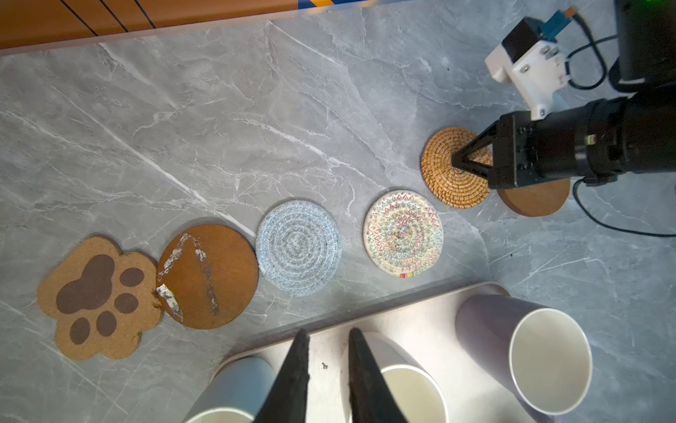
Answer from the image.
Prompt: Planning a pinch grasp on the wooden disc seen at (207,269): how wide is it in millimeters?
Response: 108 mm

